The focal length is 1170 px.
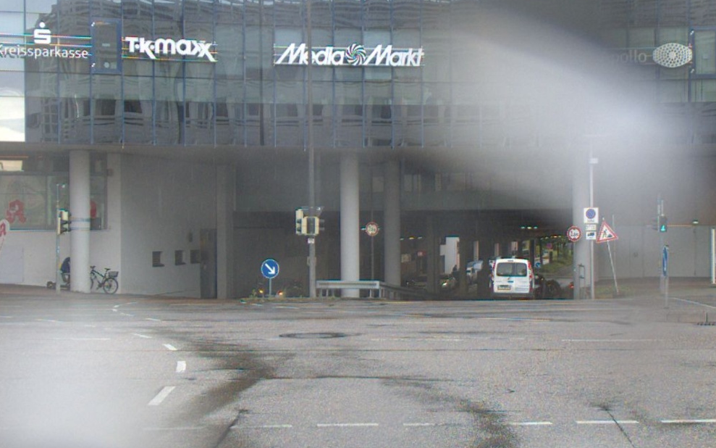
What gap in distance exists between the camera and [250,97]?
1816 inches

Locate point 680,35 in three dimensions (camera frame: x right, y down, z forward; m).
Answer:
(13.02, -7.24, 47.46)

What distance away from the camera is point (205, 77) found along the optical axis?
151 ft

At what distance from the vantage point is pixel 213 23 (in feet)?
150

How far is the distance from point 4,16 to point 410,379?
112 ft

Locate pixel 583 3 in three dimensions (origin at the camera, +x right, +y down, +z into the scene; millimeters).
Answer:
(9154, -8555, 47750)

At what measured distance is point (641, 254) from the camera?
181 ft

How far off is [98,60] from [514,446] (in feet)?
125

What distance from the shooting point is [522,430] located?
9.13 m

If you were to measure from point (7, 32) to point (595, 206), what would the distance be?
23085 millimetres

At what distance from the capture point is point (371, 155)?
5260 centimetres

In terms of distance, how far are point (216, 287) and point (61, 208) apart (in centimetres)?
1665

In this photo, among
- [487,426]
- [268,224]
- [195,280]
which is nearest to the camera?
[487,426]

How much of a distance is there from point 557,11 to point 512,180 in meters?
11.1

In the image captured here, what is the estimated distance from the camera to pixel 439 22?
156ft

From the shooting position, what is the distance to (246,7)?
46121 mm

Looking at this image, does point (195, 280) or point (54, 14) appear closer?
point (54, 14)

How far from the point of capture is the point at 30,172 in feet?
158

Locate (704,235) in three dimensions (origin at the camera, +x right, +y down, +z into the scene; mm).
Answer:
(16055, 483, 54604)

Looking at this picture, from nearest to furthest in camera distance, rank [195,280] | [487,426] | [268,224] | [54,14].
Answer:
[487,426], [54,14], [195,280], [268,224]

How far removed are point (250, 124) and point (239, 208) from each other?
14.8m

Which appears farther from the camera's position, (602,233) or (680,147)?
(680,147)

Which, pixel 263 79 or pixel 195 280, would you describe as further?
pixel 195 280
